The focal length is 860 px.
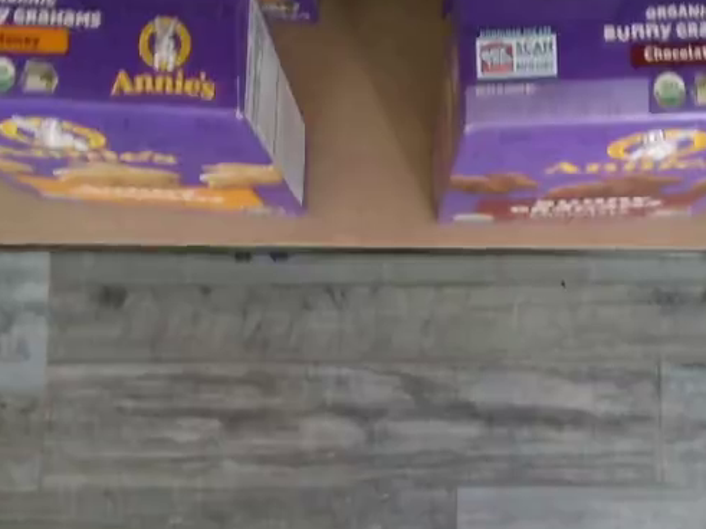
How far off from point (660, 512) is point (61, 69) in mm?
419

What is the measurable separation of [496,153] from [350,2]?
0.697ft

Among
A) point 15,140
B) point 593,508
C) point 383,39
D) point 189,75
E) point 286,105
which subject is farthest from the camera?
point 593,508

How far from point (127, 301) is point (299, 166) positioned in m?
0.170

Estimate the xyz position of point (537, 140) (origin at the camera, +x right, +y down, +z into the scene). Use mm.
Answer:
(61, -41, 286)

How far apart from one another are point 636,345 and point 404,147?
7.56 inches

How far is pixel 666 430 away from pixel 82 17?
405 millimetres

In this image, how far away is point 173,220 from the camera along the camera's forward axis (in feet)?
1.558

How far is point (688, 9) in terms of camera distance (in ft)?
0.872

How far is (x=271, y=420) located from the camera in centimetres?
53.0

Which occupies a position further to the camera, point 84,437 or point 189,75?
point 84,437

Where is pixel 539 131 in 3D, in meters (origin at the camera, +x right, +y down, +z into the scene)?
(0.060, -0.043, 0.277)

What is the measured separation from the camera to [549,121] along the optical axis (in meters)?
0.268

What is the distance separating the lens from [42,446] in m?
0.534

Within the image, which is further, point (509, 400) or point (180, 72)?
point (509, 400)

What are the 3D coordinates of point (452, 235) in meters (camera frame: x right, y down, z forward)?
(0.054, -0.016, 0.469)

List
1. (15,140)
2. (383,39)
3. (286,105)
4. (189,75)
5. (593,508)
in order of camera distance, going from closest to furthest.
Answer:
1. (189,75)
2. (15,140)
3. (286,105)
4. (383,39)
5. (593,508)

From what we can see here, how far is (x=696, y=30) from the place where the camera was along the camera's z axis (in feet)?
0.870

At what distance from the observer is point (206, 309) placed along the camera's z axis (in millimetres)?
539

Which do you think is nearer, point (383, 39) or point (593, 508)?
point (383, 39)

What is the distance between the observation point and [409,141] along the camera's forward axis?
1.555 feet

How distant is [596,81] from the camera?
266 mm

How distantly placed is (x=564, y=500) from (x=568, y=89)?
12.75 inches
